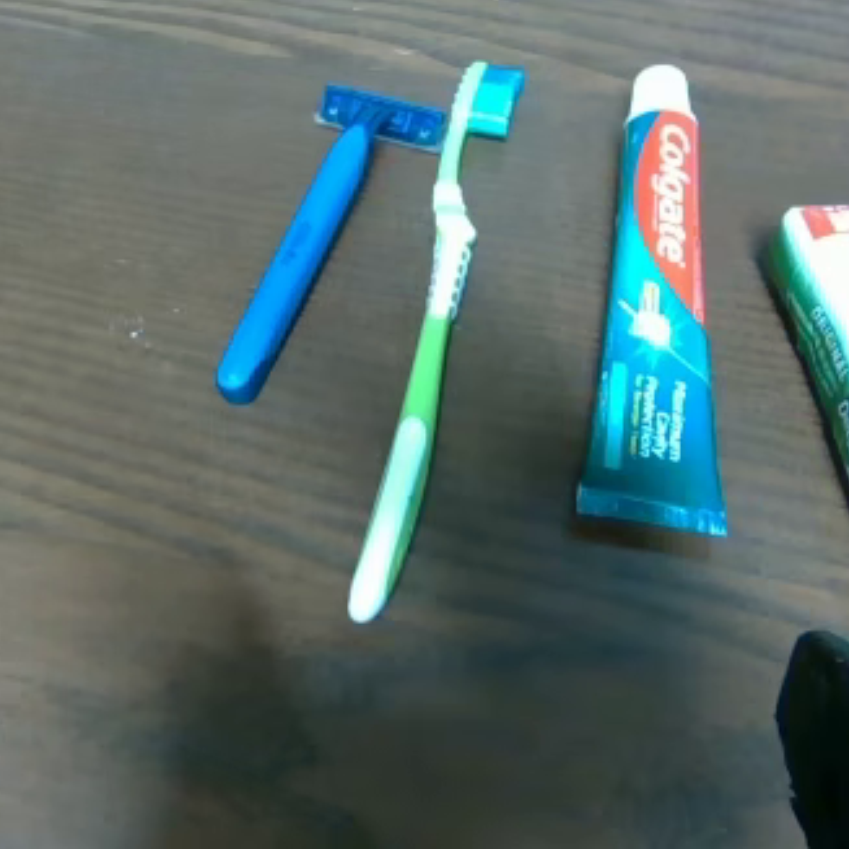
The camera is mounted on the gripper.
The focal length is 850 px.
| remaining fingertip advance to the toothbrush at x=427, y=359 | 13cm |
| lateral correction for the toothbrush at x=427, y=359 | right |
